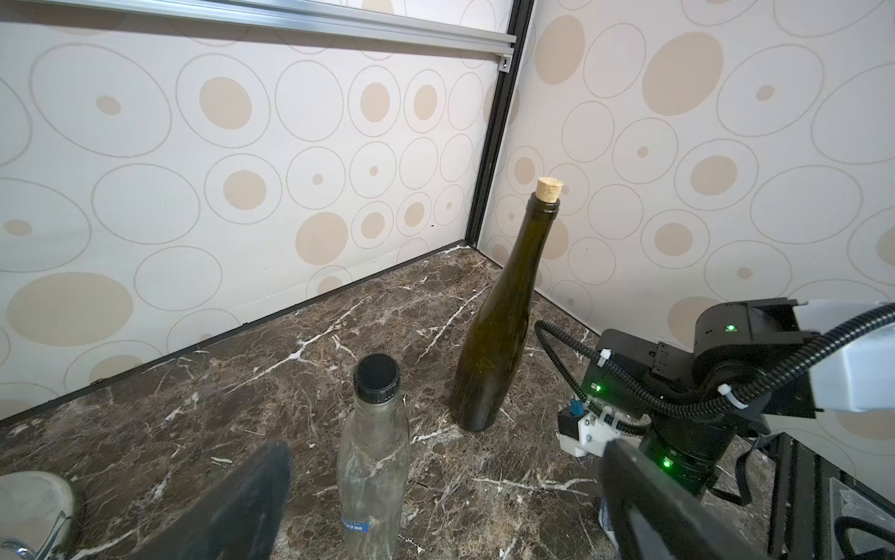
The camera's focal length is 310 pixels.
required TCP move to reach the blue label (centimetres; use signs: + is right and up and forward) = -7, -21, +9
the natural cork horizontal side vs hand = right
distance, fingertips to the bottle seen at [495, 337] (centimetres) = 27
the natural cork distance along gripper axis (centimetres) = 22
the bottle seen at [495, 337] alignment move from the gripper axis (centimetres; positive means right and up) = +6, -13
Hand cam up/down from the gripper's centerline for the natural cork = up
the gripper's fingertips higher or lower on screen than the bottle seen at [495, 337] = lower
